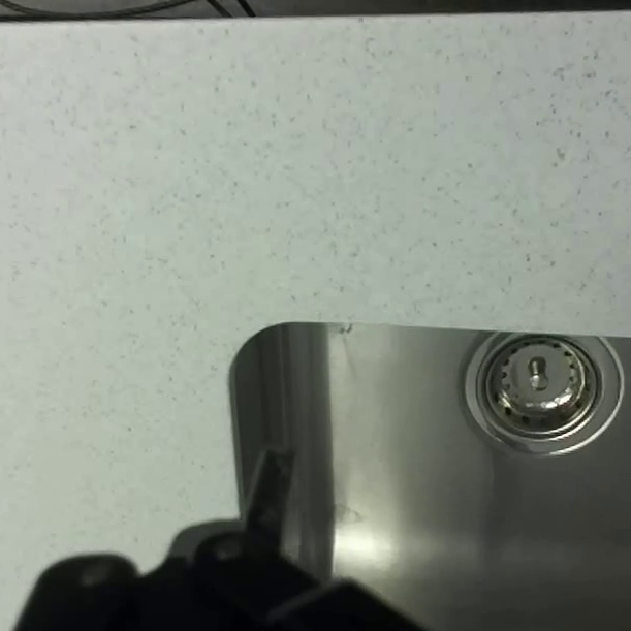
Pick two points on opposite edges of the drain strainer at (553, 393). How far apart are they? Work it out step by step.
True span ≈ 11.5 cm
Edges: (467, 393), (620, 393)
Apparent span = 620 - 467 = 153 px
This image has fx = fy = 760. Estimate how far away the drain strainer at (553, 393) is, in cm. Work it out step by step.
Distance from the camera = focal length × true span / apparent span = 760 × 11.5 / 153 = 57.1 cm
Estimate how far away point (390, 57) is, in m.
0.341
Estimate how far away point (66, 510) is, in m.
0.500
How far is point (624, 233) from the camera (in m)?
0.357
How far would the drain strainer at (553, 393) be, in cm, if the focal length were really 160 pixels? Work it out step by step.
Distance from the camera = focal length × true span / apparent span = 160 × 11.5 / 153 = 12.0 cm
